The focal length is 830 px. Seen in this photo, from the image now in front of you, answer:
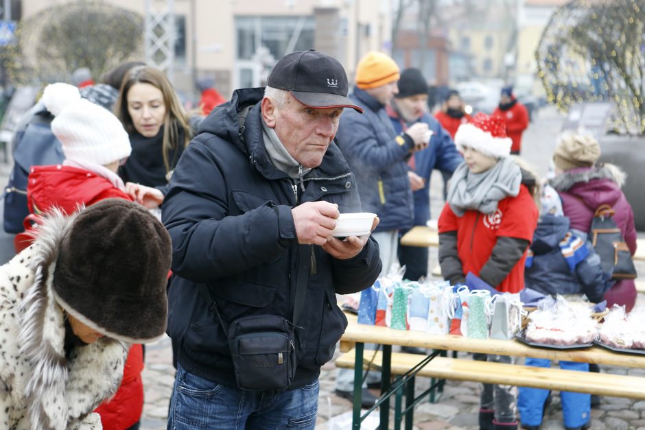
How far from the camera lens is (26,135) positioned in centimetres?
452

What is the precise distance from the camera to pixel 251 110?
268 centimetres

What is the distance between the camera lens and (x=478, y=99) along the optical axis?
41812 millimetres

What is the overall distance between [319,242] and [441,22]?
5976 centimetres

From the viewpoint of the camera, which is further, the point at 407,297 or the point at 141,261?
the point at 407,297

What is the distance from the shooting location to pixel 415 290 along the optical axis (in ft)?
13.3

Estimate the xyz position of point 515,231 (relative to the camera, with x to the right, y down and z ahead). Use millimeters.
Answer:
(1058, 90, 4551)

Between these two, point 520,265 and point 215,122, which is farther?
point 520,265

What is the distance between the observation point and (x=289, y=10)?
3531cm

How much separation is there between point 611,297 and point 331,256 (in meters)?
3.30

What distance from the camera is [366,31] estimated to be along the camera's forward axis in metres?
40.7

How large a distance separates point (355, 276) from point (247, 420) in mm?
625

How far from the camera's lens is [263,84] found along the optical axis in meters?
17.8

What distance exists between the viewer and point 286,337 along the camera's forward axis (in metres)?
2.54

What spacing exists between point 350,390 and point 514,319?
1.68 metres

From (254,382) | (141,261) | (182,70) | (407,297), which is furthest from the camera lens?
(182,70)

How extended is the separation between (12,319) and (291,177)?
1069mm

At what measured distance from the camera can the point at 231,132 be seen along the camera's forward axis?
8.63ft

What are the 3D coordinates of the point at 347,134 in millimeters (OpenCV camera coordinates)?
(163, -529, 5422)

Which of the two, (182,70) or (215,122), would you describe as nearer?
(215,122)

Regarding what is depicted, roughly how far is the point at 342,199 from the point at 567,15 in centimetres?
1104

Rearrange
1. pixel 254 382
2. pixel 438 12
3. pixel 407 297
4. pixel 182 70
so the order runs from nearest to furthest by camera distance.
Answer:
pixel 254 382 → pixel 407 297 → pixel 182 70 → pixel 438 12

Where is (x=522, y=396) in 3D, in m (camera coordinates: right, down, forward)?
(1.19, 1.07, 4.92)
